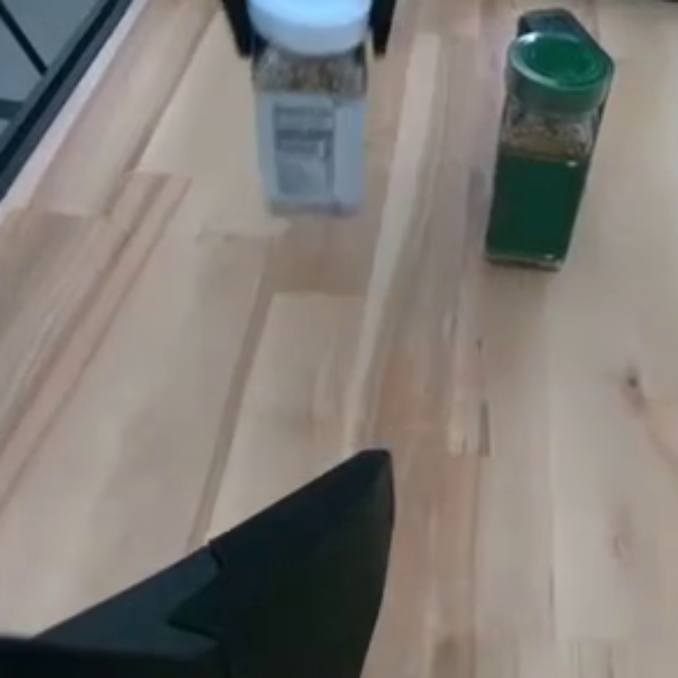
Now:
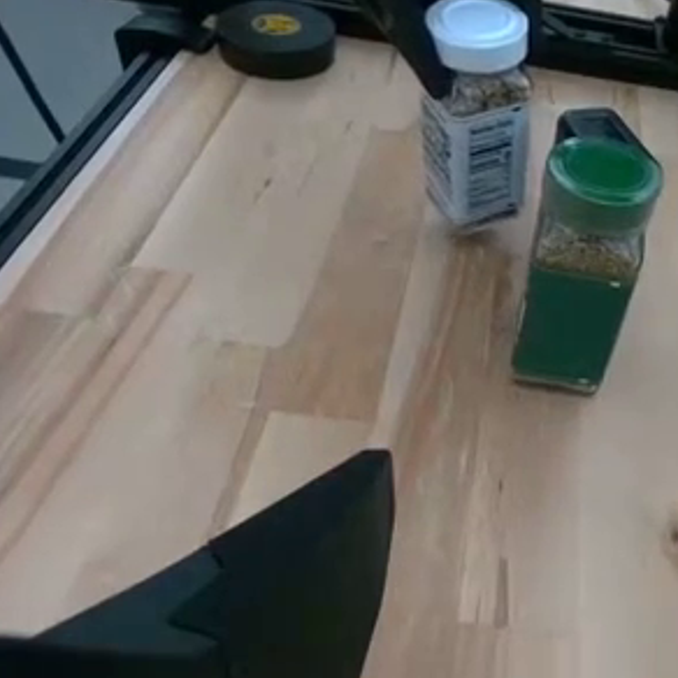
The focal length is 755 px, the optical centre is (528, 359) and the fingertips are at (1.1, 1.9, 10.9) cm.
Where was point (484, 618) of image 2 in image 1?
[469, 449]
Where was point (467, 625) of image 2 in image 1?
[456, 456]
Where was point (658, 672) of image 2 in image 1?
[617, 488]
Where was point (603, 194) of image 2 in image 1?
[558, 81]
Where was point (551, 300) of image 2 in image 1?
[516, 182]
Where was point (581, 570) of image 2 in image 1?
[551, 411]
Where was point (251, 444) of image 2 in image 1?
[260, 321]
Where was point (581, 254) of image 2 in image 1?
[541, 136]
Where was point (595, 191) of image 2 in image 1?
[551, 78]
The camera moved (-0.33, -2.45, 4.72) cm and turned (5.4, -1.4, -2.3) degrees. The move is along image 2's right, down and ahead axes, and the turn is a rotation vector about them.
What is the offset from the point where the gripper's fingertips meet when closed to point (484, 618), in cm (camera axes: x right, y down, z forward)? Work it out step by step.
In image 1: (469, 449)
Lens distortion: small
With the camera's turn undone = (469, 449) rotated by (-5.4, 1.4, 2.3) degrees = (482, 520)
Shift in y = 520 - 618 = -98 px
Pixels from centre = 520 - 359 = 161 px
Depth = (focal length · move down - pixels from centre · move ahead) / shift = (755 · (-2.45) - 161 · 4.72) / (-98) = (-1849.75 - 759.92) / (-98) = -2609.67 / (-98) = 26.6 cm
Right of the camera = (x - centre x) · depth / focal length = (484 - 528) · 26.6 / 755 = -1.6 cm
Down from the camera = (y - centre y) · depth / focal length = (618 - 359) · 26.6 / 755 = 9.1 cm
From the fingertips = (right, down, depth) - fingertips = (-1.6, 9.1, 26.6) - (1.1, 1.9, 10.9) = (-2.7, 7.2, 15.7) cm
Would closing now pinch that exact spot? no
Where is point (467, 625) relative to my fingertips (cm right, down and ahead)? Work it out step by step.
In image 1: (456, 456)
Lens distortion: small
With the camera's turn undone = (456, 456) rotated by (-5.4, 1.4, 2.3) degrees = (468, 526)
Shift in y = 526 - 625 = -99 px
Pixels from centre = 526 - 359 = 167 px
Depth = (focal length · move down - pixels from centre · move ahead) / shift = (755 · (-2.45) - 167 · 4.72) / (-99) = (-1849.75 - 788.24) / (-99) = -2637.99 / (-99) = 26.6 cm
Right of the camera = (x - centre x) · depth / focal length = (467 - 528) · 26.6 / 755 = -2.1 cm
Down from the camera = (y - centre y) · depth / focal length = (625 - 359) · 26.6 / 755 = 9.4 cm
From the fingertips = (right, down, depth) - fingertips = (-2.1, 9.4, 26.6) - (1.1, 1.9, 10.9) = (-3.2, 7.5, 15.7) cm
Would closing now pinch that exact spot? no
